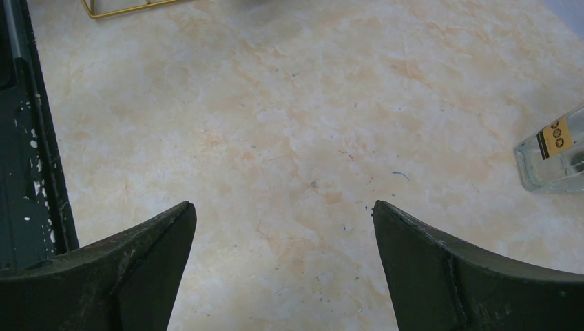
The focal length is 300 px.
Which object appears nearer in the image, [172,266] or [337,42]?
[172,266]

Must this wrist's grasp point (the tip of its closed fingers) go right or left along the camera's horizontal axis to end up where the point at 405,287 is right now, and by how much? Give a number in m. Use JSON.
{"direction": "right", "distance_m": 0.046}

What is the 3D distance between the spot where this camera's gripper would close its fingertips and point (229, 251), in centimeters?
19.5

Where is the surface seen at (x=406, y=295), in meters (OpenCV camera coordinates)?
(0.042, 0.047, 0.108)

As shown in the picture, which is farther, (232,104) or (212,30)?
(212,30)

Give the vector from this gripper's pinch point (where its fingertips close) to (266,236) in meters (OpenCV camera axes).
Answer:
(-0.024, 0.054, 0.176)

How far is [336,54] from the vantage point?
0.410 meters

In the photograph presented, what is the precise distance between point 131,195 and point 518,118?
482 millimetres

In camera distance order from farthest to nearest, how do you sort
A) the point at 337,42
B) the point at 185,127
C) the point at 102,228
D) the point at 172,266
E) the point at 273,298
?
the point at 337,42, the point at 185,127, the point at 102,228, the point at 273,298, the point at 172,266

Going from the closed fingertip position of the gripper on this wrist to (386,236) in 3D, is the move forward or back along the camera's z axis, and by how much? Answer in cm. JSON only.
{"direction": "back", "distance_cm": 1.9}

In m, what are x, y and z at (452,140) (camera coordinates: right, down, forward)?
(0.197, -0.033, 0.363)

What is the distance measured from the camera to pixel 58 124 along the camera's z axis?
1.235 ft

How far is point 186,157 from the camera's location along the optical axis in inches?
14.12

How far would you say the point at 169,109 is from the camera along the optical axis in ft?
1.253

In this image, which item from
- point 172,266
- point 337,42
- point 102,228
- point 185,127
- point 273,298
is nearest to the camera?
point 172,266

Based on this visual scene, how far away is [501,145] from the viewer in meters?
0.359

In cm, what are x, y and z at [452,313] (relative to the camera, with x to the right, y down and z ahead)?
(4.3, 3.9, 7.8)

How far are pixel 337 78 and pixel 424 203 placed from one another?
193 millimetres

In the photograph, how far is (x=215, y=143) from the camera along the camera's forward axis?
365 millimetres

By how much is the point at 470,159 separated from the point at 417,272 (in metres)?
0.310

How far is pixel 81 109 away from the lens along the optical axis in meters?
0.384

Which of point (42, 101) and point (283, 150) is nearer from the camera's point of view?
point (283, 150)

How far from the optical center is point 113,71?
40.5 centimetres

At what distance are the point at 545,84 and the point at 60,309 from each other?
0.524m

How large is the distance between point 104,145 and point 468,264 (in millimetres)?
405

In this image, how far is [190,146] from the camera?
1.192ft

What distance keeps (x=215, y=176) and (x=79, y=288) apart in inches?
11.31
